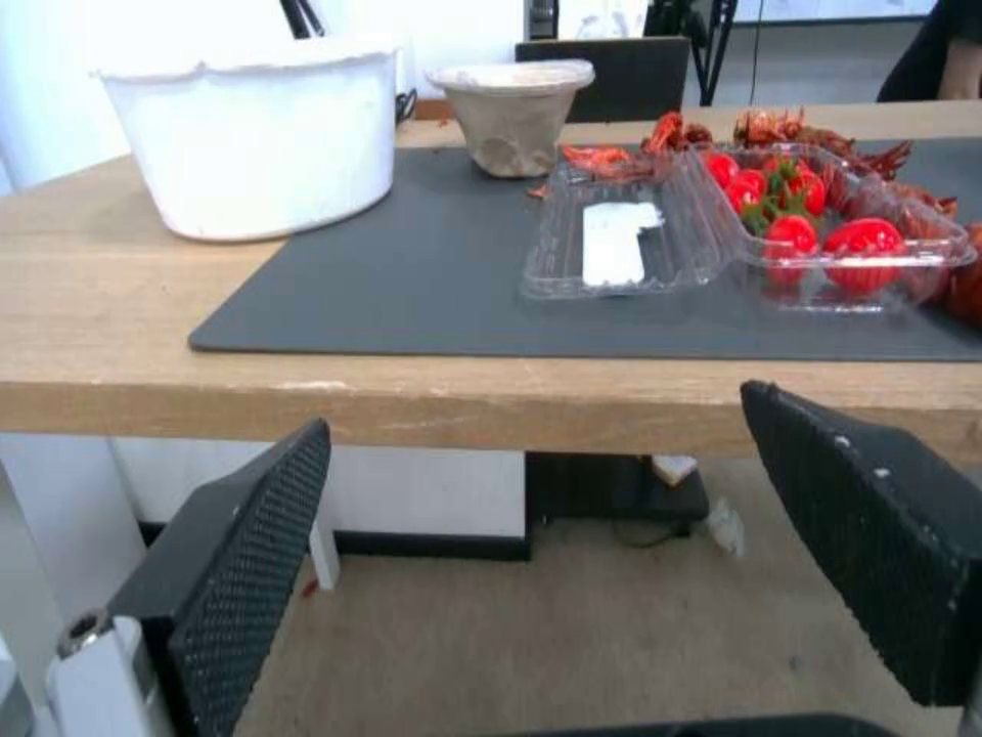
Q1. I'd like to know the distance between the big white bowl at (x=257, y=132) and the small beige bowl at (x=511, y=112). I need it in m. No need to be exact. Digits only.
A1. 0.19

Q2. between the big white bowl at (x=257, y=132) and the small beige bowl at (x=511, y=112) which is further from camera
A2. small beige bowl

Q3. Guess the length of the big white bowl at (x=257, y=132). I need it in m. No need to be exact. Digits only.
A3. 0.19

